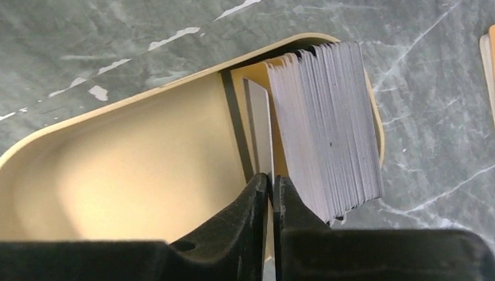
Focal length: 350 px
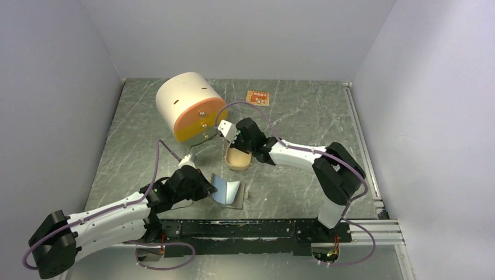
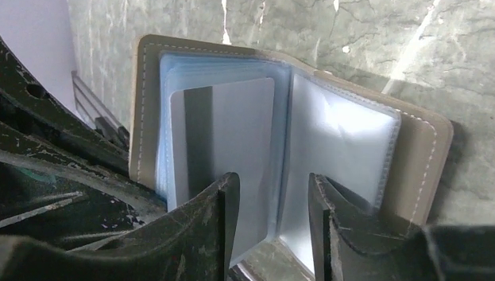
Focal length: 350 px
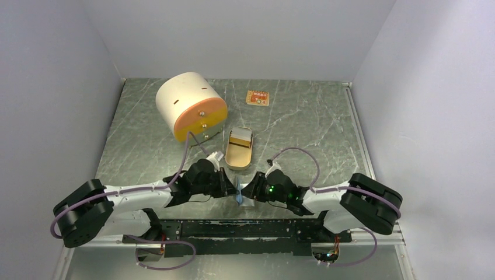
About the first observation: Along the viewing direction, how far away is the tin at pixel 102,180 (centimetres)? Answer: about 18.7 centimetres
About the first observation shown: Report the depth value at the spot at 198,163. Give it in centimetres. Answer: about 20.3 centimetres
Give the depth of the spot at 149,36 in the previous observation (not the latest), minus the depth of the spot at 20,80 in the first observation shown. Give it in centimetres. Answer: -5.5 centimetres
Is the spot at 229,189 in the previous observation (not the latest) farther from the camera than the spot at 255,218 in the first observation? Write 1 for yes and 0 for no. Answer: 1
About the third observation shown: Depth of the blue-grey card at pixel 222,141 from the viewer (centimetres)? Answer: about 13.9 centimetres
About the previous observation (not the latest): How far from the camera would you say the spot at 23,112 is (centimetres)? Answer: about 14.9 centimetres
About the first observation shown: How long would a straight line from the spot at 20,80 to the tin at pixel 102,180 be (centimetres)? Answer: about 6.0 centimetres
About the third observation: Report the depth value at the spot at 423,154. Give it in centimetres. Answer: about 10.3 centimetres
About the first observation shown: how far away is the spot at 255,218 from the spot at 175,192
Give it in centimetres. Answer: about 10.8 centimetres
